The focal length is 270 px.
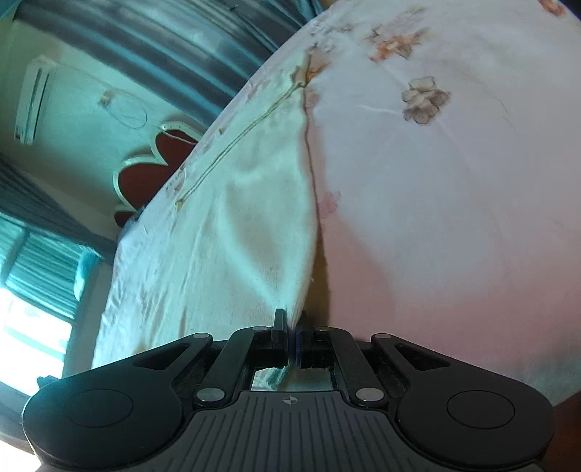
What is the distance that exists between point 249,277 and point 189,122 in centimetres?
201.0

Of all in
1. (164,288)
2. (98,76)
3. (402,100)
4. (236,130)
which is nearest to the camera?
(402,100)

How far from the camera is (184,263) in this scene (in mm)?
387

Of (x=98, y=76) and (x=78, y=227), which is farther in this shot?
(x=78, y=227)

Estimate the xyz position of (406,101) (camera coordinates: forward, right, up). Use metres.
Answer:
(0.176, 0.092, 0.117)

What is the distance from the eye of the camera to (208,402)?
0.053 m

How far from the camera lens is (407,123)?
16.7 cm

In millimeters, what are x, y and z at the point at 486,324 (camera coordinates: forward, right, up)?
(90, 83, -31)

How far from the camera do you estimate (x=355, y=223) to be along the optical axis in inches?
6.72

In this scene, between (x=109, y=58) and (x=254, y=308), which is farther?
(x=109, y=58)

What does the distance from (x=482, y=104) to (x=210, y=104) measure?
1.909m

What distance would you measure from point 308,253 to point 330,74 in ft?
0.914

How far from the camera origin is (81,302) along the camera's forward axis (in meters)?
1.999

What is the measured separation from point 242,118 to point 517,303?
576 millimetres

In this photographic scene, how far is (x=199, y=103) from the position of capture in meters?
1.638

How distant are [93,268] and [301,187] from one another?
2797 millimetres

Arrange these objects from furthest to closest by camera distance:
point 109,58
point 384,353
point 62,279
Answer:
point 62,279 > point 109,58 > point 384,353

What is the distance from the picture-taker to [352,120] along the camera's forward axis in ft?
0.728

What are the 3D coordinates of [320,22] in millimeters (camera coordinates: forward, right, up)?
(502, 75, 580)

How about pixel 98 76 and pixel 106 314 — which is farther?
pixel 98 76

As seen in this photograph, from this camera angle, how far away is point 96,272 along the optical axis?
2181mm

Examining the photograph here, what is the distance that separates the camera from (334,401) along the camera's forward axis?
0.181ft

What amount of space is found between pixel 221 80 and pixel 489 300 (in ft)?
6.380
